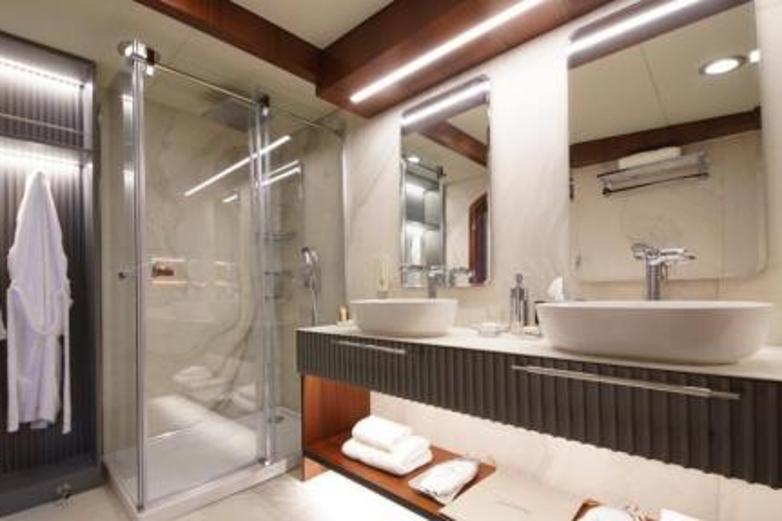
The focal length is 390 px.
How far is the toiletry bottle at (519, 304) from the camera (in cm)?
161.8
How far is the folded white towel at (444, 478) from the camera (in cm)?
165.2
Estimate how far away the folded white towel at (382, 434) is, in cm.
196.7
